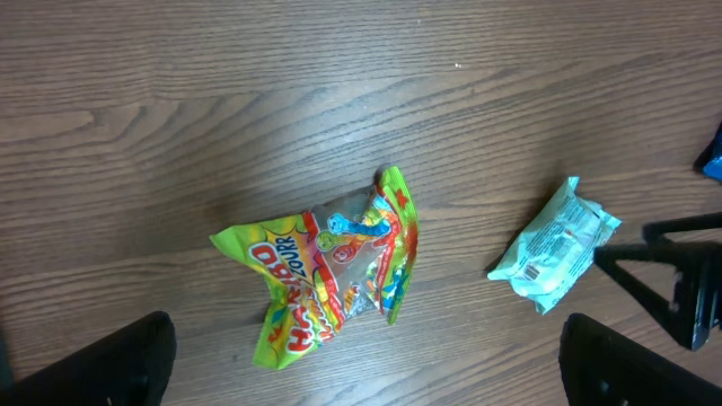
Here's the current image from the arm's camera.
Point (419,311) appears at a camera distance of 36.2 centimetres.
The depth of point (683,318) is 21.9 centimetres.
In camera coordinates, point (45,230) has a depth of 29.0 centimetres.
